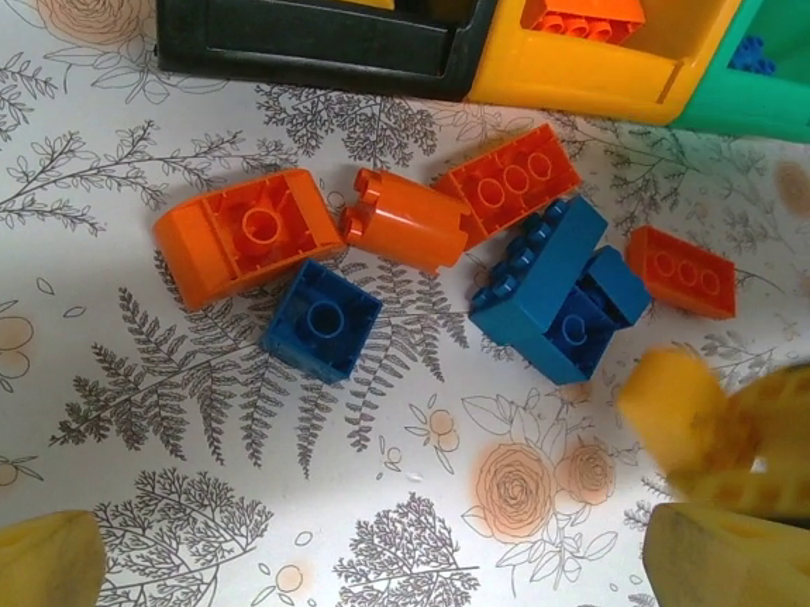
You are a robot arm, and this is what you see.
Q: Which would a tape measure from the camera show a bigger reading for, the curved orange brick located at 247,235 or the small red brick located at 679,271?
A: The small red brick.
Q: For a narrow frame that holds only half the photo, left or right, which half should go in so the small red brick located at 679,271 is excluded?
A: Left.
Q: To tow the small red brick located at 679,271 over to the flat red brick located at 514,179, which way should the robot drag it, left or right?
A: Left.
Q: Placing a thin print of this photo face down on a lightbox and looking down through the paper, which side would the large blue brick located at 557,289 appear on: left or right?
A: Left.
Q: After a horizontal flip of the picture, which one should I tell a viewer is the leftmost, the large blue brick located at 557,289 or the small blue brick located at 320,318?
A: The large blue brick.
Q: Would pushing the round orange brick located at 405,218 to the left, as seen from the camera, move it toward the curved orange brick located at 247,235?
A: Yes.
